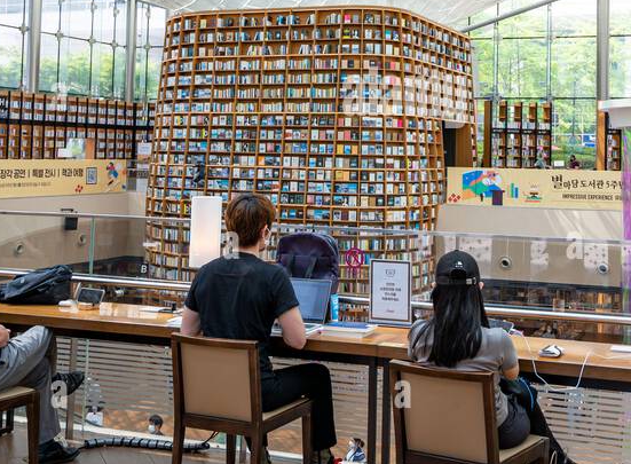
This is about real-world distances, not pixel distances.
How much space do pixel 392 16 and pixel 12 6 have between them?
29.6 ft

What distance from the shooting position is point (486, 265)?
17.0ft

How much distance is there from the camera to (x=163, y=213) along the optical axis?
14.5 metres

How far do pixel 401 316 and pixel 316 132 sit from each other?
31.8ft

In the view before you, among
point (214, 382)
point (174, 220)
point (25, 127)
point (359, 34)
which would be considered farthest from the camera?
point (25, 127)

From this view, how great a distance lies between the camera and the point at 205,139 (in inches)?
539

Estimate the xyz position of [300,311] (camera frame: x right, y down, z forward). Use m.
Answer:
(-0.05, 0.31, 3.39)

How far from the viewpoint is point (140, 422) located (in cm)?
415

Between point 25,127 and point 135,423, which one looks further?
point 25,127

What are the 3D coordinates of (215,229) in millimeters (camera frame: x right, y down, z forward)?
(-484, -22, 4140)

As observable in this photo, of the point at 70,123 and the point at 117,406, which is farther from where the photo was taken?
the point at 70,123

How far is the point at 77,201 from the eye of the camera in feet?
47.9

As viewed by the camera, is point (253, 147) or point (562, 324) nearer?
point (562, 324)

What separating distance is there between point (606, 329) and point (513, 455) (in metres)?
2.25

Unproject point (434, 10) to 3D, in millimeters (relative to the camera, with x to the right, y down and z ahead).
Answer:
(2934, -5445, 19362)

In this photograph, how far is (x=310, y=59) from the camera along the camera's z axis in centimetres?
1308

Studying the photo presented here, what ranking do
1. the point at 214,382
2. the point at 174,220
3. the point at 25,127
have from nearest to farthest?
1. the point at 214,382
2. the point at 174,220
3. the point at 25,127

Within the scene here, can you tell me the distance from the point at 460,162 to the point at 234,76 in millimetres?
6263

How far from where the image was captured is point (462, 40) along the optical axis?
51.9 feet

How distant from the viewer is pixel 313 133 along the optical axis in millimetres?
13088

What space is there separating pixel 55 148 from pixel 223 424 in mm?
15823

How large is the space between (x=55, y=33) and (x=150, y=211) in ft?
20.4

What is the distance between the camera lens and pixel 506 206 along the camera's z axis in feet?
44.1
